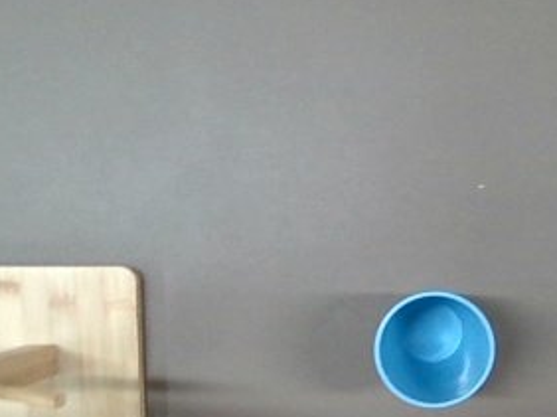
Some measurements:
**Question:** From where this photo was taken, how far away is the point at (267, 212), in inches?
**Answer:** 24.6 in

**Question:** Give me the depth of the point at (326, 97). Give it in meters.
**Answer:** 0.620 m

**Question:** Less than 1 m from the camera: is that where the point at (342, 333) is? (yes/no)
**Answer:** Yes

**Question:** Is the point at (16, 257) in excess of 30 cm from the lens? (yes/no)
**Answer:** Yes

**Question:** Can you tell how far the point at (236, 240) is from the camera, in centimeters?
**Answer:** 62.9 cm

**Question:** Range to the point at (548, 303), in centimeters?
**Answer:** 58.1 cm

